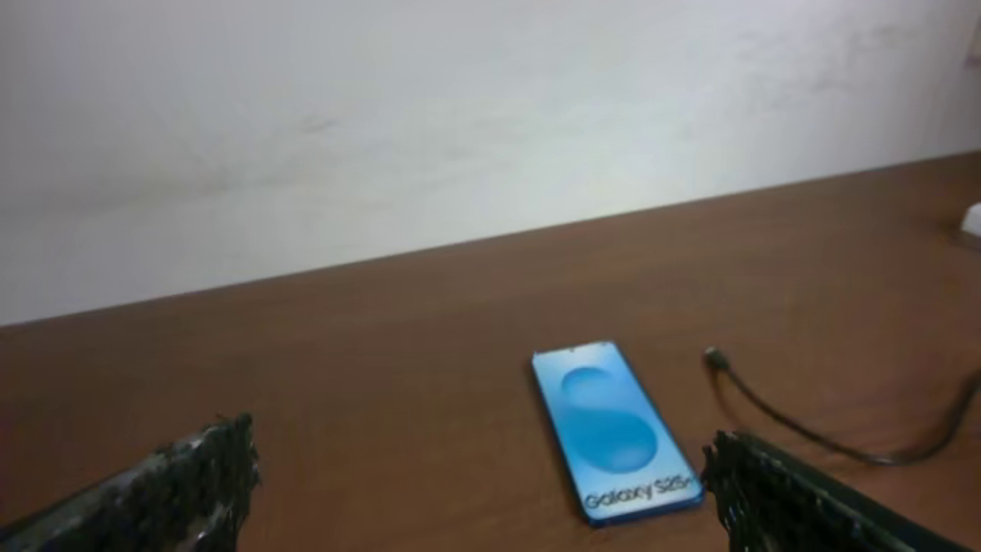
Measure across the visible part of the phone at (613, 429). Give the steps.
Real size ≈ 7.4 cm
Edge pixels: (561, 448), (658, 414)
Apparent size = sqrt((658 - 561)^2 + (448 - 414)^2) = 103 px
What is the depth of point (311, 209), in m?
0.584
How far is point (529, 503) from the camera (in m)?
0.313
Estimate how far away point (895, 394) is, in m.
0.360
